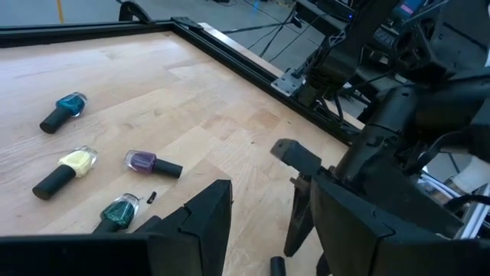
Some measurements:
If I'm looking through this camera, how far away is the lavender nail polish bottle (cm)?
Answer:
The lavender nail polish bottle sits about 27.2 centimeters away.
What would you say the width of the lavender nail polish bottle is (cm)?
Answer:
2.1 centimeters wide.
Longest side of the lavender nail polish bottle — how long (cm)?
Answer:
6.1 centimeters or so.
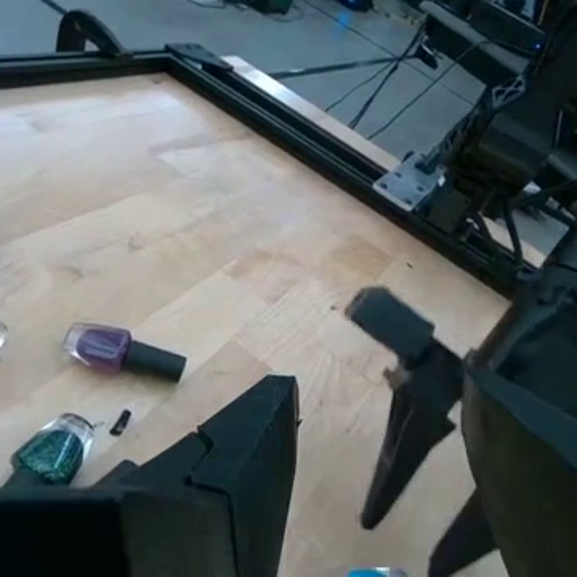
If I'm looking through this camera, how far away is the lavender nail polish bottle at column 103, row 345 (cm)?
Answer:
The lavender nail polish bottle at column 103, row 345 sits about 27.2 centimeters away.
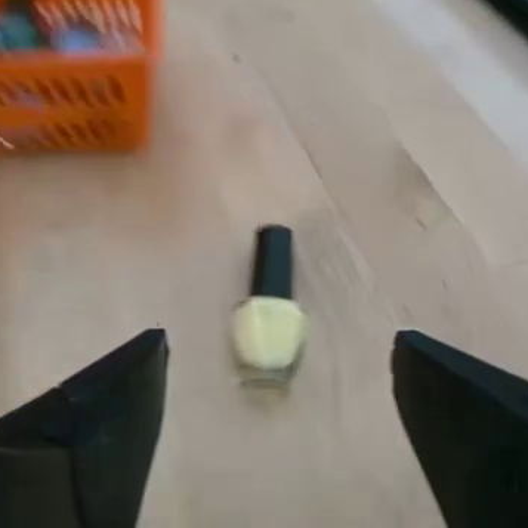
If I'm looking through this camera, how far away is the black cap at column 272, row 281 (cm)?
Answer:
The black cap at column 272, row 281 sits about 17.4 centimeters away.
